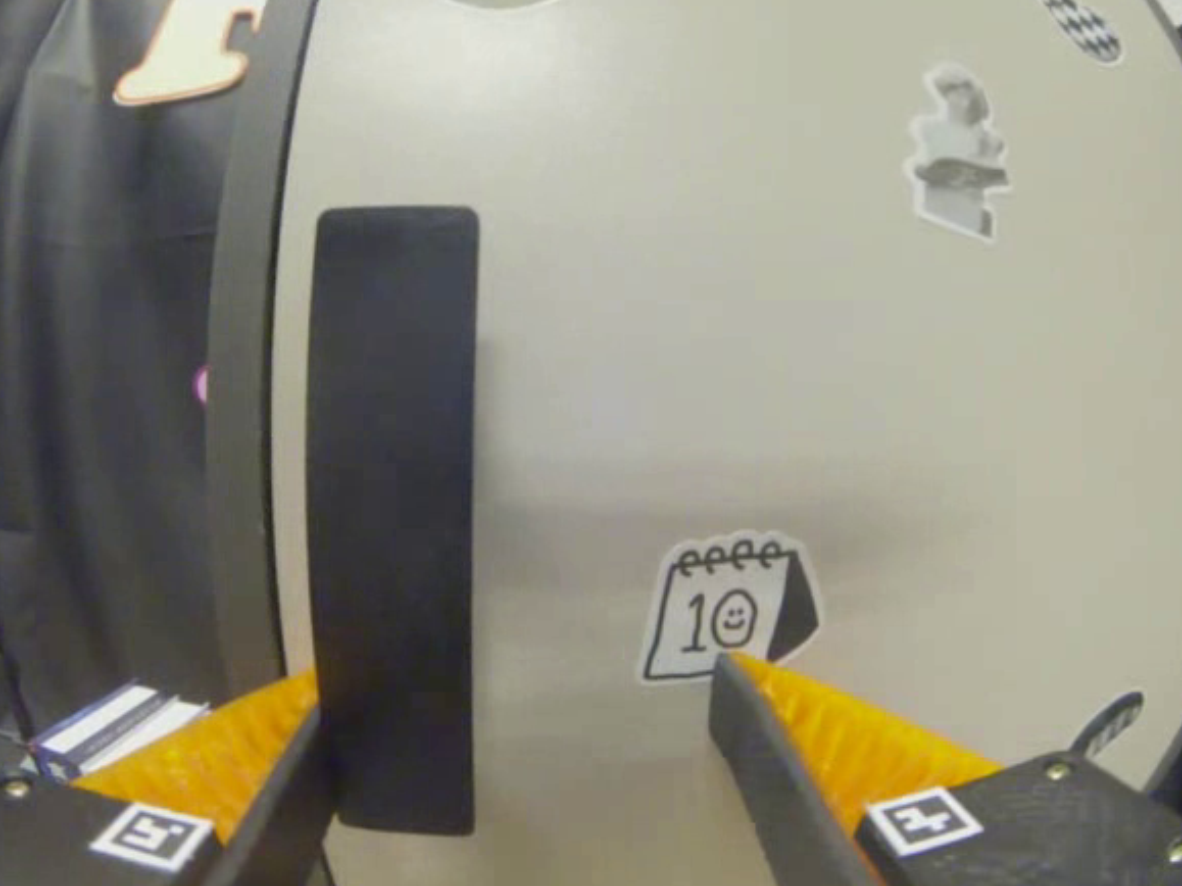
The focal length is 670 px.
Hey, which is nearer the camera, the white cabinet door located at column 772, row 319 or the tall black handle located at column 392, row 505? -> the tall black handle
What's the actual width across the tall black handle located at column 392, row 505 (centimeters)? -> 3 cm
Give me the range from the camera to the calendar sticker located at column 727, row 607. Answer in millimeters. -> 144 mm
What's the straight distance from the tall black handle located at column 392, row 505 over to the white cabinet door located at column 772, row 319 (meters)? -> 0.09 m
